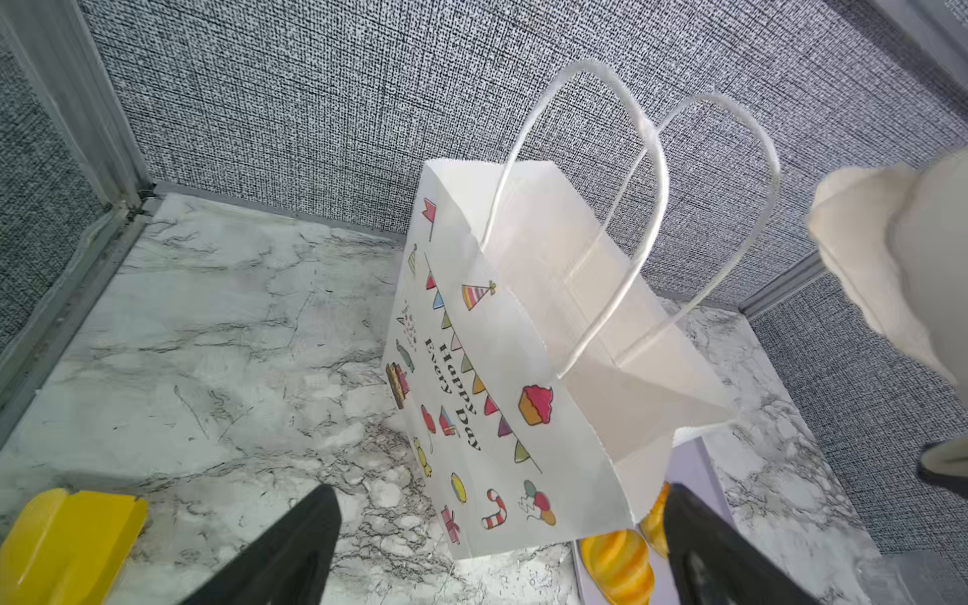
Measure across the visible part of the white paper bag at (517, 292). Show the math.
True size ≈ 21.1 cm
Endpoints: (466, 161), (610, 531)
Size in the image = √((610 − 466)² + (531 − 161)²) = 397 px
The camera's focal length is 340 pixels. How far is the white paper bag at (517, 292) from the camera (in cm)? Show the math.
Depth = focal length × true size / size in the image = 340 × 21.1 / 397 = 18.1 cm
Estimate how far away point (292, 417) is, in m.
0.345
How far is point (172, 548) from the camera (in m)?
0.267
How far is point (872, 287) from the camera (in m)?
0.134
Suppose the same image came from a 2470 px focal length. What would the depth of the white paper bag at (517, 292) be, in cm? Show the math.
Depth = focal length × true size / size in the image = 2470 × 21.1 / 397 = 131.3 cm
